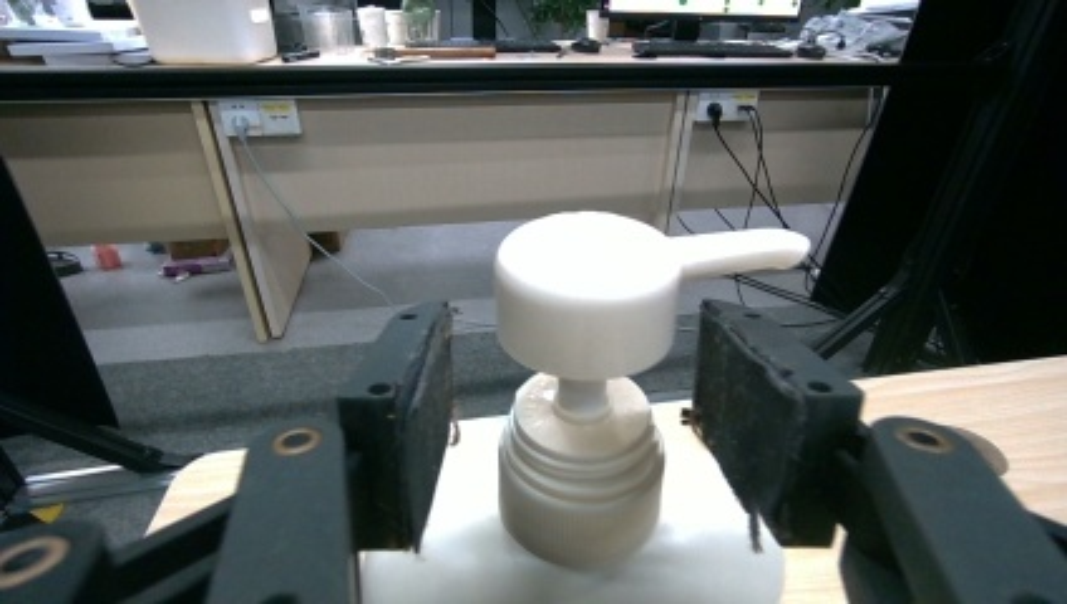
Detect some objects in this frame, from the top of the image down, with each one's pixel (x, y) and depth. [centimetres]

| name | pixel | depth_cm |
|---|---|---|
| white plastic container | [177, 31] | 117.0 |
| black computer mouse | [582, 44] | 150.5 |
| black keyboard | [502, 46] | 149.8 |
| black keyboard | [642, 49] | 148.6 |
| black computer mouse | [814, 51] | 149.8 |
| white power socket | [731, 101] | 144.6 |
| white power socket | [275, 117] | 125.2 |
| white pump bottle | [582, 497] | 10.5 |

